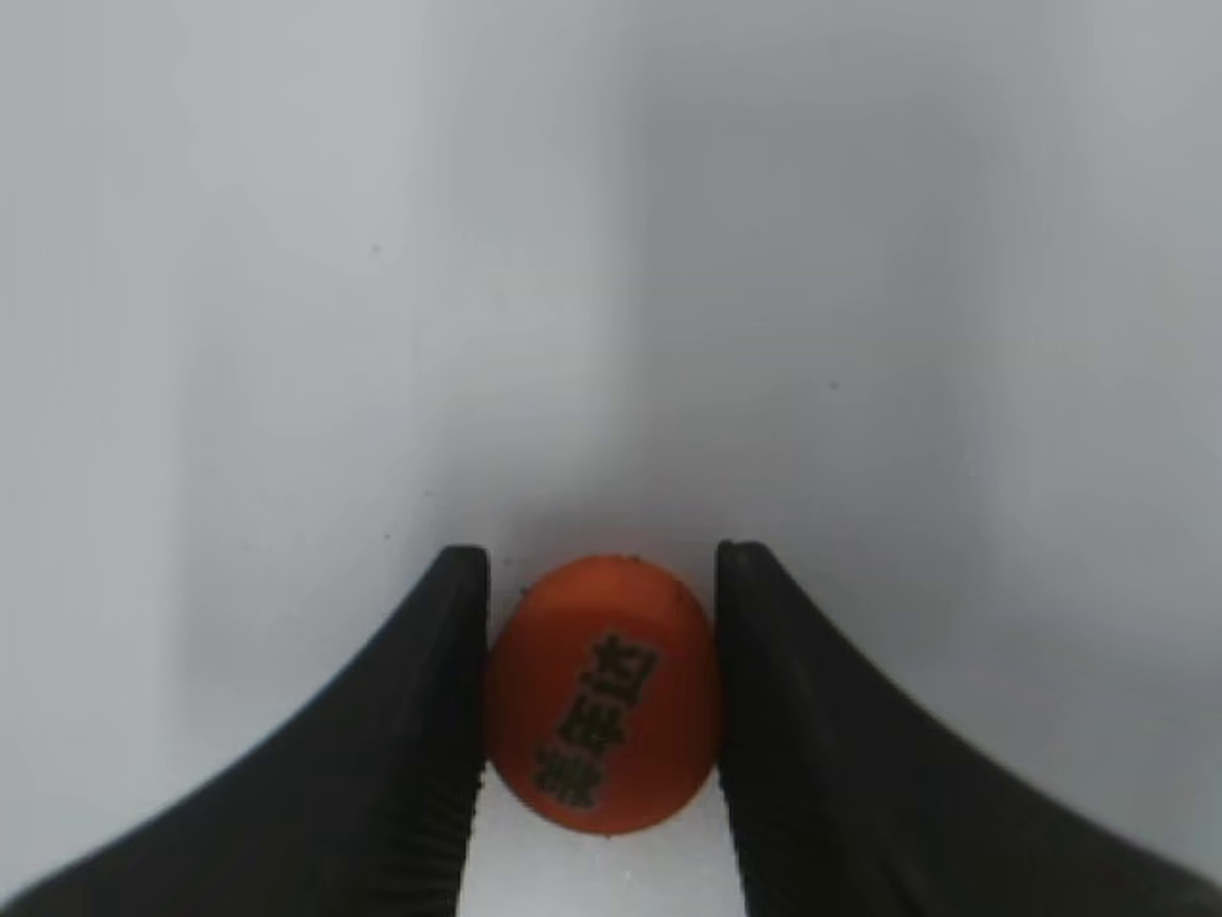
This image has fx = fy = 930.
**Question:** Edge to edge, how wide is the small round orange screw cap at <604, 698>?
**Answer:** 2.7 centimetres

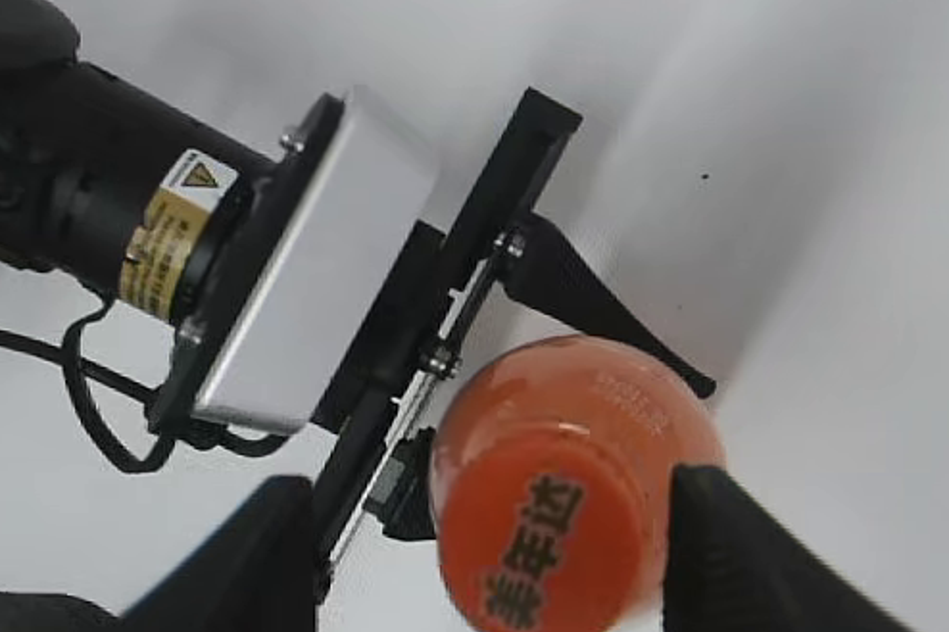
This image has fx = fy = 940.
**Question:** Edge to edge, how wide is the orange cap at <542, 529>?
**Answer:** 3.1 centimetres

